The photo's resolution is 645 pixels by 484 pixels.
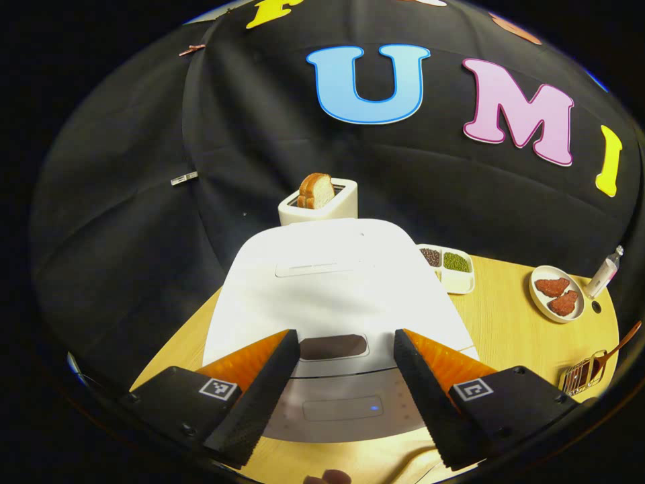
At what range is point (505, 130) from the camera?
0.302 m

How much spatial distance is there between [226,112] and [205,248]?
0.602m

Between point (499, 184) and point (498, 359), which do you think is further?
point (499, 184)

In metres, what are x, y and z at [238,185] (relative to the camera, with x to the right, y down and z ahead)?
(-0.304, -0.230, 0.709)

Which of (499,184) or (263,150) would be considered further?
(263,150)

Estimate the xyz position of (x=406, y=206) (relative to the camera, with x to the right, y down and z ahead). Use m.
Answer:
(0.225, -0.110, 0.544)

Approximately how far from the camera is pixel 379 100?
1.313 ft

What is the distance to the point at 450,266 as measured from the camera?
1.499 ft

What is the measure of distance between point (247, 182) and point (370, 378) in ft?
2.395

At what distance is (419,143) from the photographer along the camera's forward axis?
1.406ft

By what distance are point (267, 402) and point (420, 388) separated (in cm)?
7.9

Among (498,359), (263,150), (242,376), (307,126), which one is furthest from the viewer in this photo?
(263,150)

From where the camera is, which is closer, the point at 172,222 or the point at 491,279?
the point at 491,279

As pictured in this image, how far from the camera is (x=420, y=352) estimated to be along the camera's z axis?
0.349 ft

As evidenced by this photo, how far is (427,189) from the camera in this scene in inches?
19.31

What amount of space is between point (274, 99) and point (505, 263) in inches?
33.87

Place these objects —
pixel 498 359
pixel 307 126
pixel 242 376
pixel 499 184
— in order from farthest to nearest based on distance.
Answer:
pixel 307 126 > pixel 499 184 > pixel 498 359 > pixel 242 376

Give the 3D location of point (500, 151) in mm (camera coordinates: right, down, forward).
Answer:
(422, -258, 340)

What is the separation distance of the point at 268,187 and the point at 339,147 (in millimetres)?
291

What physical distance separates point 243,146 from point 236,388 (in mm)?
724

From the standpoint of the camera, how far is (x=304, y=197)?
16.48 inches

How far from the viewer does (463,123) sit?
34.9 cm

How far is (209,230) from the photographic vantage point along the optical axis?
794mm
